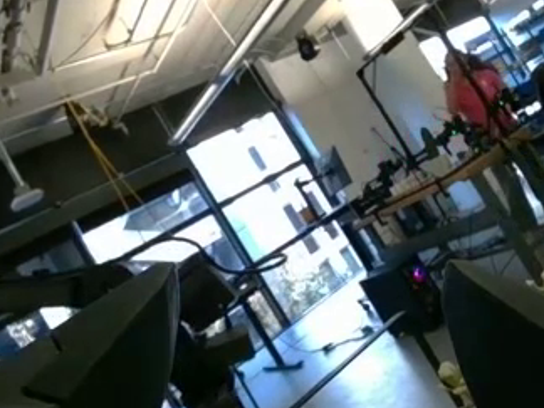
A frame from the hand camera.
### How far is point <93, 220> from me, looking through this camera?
415 centimeters

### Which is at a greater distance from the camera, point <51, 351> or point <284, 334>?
point <284, 334>

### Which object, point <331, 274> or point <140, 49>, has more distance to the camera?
point <331, 274>

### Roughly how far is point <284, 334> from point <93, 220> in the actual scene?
174 centimeters

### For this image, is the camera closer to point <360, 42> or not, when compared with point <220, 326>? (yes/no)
no

